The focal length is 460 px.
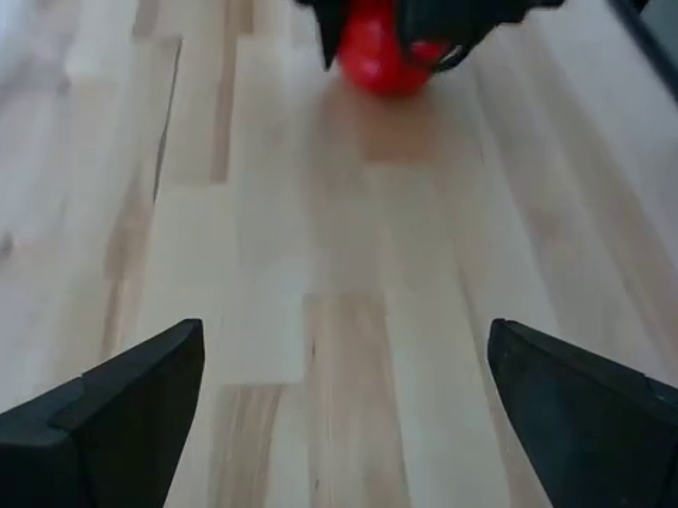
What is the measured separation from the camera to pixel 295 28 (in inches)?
14.90

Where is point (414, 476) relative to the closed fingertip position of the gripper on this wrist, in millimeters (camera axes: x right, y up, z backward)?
(31, -80, -96)

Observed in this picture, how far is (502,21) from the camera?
0.761 ft

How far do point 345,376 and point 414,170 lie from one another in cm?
14.4

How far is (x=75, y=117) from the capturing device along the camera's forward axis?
312 millimetres

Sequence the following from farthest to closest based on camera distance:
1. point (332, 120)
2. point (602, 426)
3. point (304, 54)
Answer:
point (304, 54) > point (332, 120) > point (602, 426)

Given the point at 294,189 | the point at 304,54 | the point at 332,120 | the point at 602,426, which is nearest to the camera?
the point at 602,426

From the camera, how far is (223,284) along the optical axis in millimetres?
250

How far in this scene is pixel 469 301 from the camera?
0.832 ft

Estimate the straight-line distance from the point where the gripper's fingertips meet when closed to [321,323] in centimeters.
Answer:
13.3

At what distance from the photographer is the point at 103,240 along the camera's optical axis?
0.260 m

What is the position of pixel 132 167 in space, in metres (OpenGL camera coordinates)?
(-0.136, 0.057, -0.290)

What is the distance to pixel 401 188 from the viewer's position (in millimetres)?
293

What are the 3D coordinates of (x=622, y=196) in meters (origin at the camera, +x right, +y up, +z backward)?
(0.177, 0.036, -0.299)

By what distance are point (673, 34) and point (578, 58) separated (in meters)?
0.088

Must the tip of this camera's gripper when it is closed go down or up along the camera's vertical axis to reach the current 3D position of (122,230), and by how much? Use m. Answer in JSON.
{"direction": "up", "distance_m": 0.034}

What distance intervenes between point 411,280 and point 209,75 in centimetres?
22.2

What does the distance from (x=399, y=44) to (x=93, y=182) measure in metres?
0.211

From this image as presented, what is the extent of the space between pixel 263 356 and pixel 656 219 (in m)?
0.250

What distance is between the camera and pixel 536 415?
3.52 inches

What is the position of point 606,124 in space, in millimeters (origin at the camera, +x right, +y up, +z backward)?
(188, 91, -334)

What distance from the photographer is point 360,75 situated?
1.039ft

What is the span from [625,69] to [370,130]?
213 millimetres

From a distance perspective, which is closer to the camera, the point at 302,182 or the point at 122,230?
the point at 122,230

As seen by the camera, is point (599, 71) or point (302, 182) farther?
point (599, 71)

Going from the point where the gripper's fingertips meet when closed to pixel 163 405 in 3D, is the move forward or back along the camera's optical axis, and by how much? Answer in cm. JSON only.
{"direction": "back", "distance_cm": 2.9}
